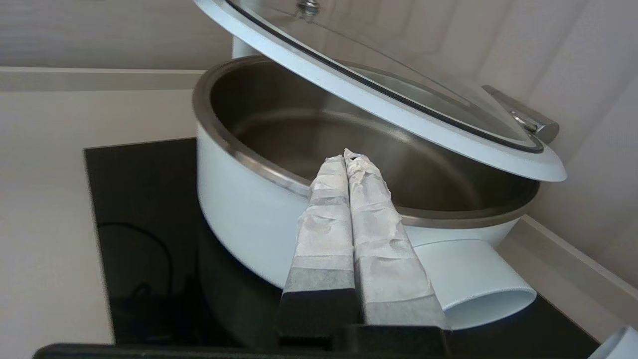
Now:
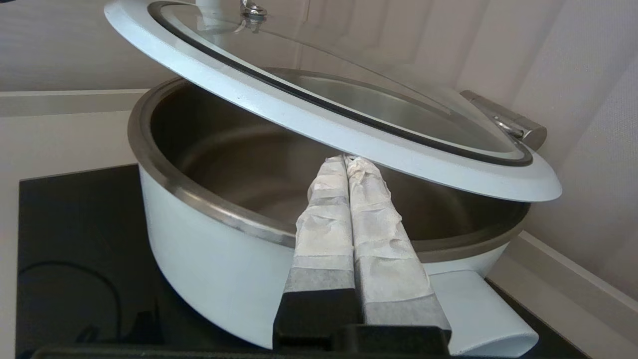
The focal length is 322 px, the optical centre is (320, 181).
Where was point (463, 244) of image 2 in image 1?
[475, 217]
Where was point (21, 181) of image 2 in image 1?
[86, 149]
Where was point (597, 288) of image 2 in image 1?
[595, 272]
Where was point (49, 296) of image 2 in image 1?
[122, 247]
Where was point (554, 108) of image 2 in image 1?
[567, 106]
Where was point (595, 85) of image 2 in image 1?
[608, 85]
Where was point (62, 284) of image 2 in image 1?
[131, 239]
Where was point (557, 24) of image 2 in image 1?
[575, 27]
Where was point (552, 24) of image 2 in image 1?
[571, 26]
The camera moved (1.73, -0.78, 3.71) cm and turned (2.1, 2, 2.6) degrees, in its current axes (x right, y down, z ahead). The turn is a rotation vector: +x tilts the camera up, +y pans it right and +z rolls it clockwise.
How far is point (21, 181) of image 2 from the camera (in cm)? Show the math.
Match in image 1: (86, 149)
Lens distortion: small
Without the rotation = (86, 149) rotated by (-2.1, -2, -2.6) degrees = (68, 171)
Shift in x = 68 - 21 = 47 px
Pixels from centre = 68 - 320 = -252 px
Depth = (focal length * move right - pixels from centre * move ahead) / shift = (322 * 1.73 - (-252) * 3.71) / 47 = (557.06 - (-934.92)) / 47 = 1491.98 / 47 = 31.7 cm
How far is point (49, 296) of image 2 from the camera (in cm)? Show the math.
Match in image 1: (122, 247)
Lens distortion: small
Without the rotation = (122, 247) rotated by (-2.1, -2, -2.6) degrees = (108, 271)
Shift in x = 108 - 49 = 59 px
Pixels from centre = 108 - 320 = -212 px
Depth = (focal length * move right - pixels from centre * move ahead) / shift = (322 * 1.73 - (-212) * 3.71) / 59 = (557.06 - (-786.52)) / 59 = 1343.58 / 59 = 22.8 cm
